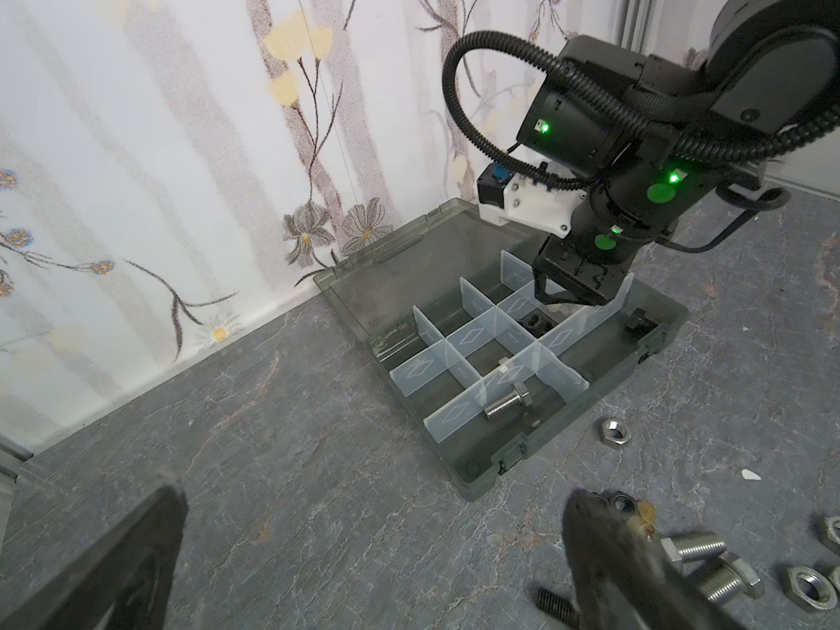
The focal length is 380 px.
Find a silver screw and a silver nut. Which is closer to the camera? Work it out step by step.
Silver screw: pixel (520, 395), depth ~ 40.0 cm
Silver nut: pixel (807, 586), depth ~ 27.5 cm
Compare the depths: 27.5 < 40.0
Closer to the camera: silver nut
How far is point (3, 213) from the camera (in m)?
0.413
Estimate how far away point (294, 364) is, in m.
0.515
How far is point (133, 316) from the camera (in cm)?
52.8
